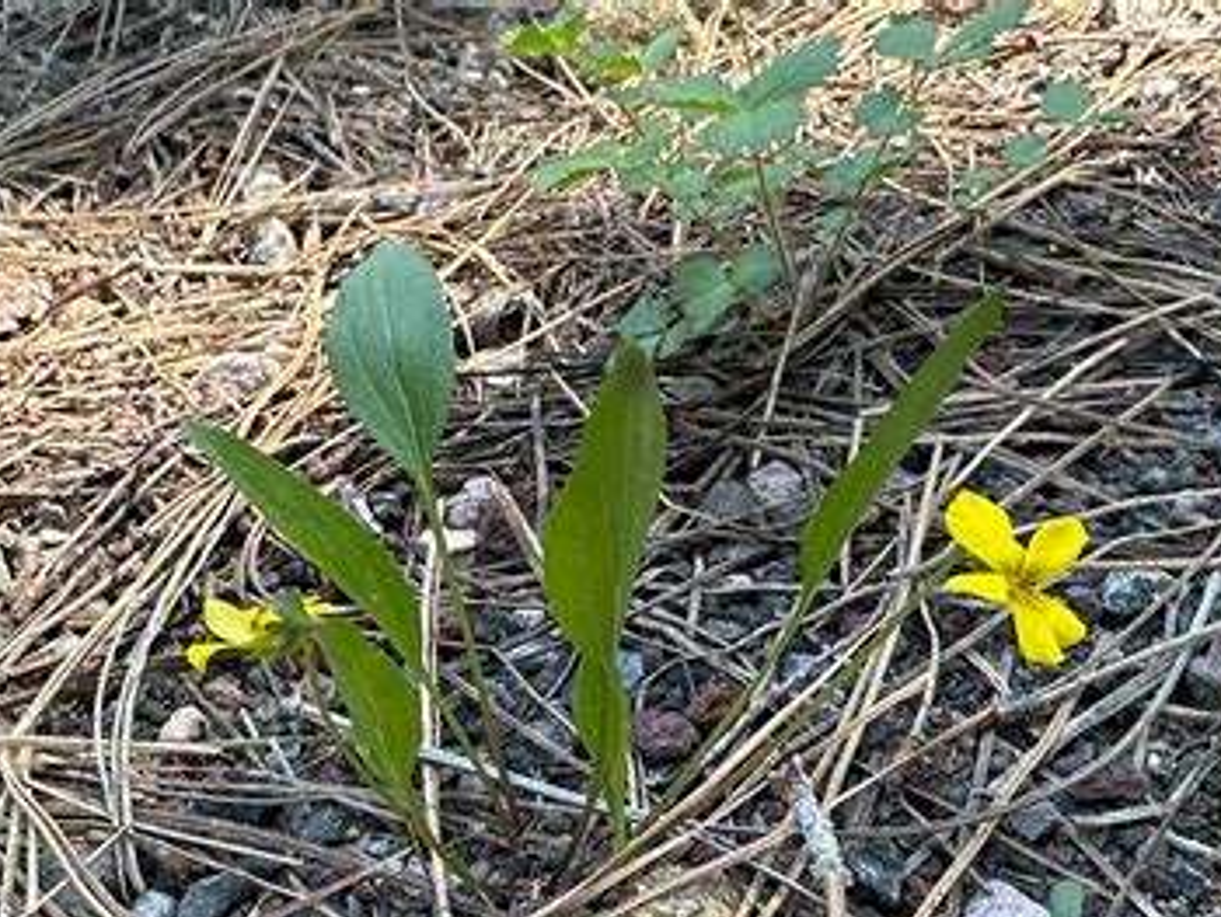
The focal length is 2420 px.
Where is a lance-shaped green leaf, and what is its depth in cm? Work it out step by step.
Pixel: (605, 556)
Opposite edges: (615, 835), (626, 346)
Span in the image = sqrt((626 - 615)^2 + (835 - 346)^2) = 489 px
True span ≈ 4.5 cm
Distance = focal length * true span / span in the image = 2420 * 4.5 / 489 = 22.3 cm
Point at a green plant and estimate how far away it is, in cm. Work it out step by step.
Pixel: (577, 545)
Opposite edges: (207, 608), (926, 427)
Span in the image = sqrt((926 - 207)^2 + (608 - 427)^2) = 741 px
True span ≈ 7.1 cm
Distance = focal length * true span / span in the image = 2420 * 7.1 / 741 = 23.2 cm
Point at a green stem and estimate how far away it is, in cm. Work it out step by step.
Pixel: (472, 664)
Opposite edges: (427, 486), (514, 828)
Span in the image = sqrt((514 - 427)^2 + (828 - 486)^2) = 353 px
True span ≈ 3.6 cm
Distance = focal length * true span / span in the image = 2420 * 3.6 / 353 = 24.7 cm
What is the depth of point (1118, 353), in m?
0.306
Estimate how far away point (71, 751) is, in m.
0.268
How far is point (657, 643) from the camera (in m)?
0.272
